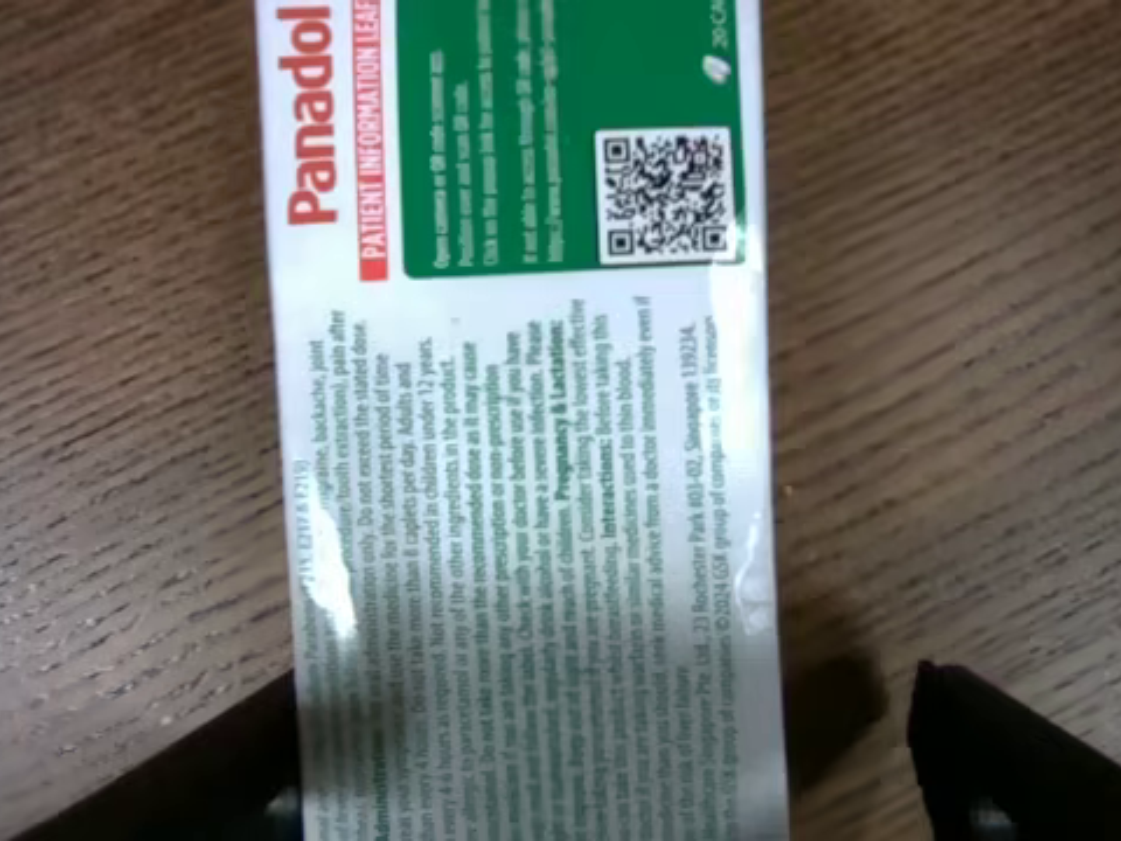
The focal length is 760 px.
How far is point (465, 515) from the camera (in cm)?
7.5
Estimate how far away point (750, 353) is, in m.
0.076
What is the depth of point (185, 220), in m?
0.099
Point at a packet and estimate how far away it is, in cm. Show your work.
Position in the image: (512, 141)
Edge pixels: (281, 428), (766, 411)
Apparent size = sqrt((766 - 281)**2 + (428 - 411)**2) = 485 px
Actual size ~ 4.8 cm
Depth = focal length * actual size / apparent size = 760 * 4.8 / 485 = 7.5 cm
